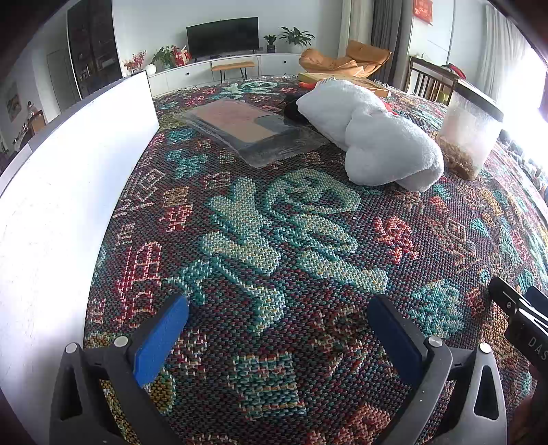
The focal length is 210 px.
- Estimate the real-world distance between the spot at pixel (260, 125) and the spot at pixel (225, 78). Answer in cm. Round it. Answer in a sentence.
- The distance is about 257 cm.
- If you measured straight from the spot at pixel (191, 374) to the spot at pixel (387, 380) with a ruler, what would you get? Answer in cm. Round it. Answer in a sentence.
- It comes to 10 cm.
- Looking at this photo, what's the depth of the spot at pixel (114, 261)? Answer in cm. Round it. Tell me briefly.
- Looks like 12 cm.
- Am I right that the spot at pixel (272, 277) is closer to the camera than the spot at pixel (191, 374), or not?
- No.
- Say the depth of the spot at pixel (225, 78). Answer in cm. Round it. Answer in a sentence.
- Its depth is about 197 cm.
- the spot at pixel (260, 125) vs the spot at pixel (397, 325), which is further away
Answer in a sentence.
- The spot at pixel (260, 125) is more distant.
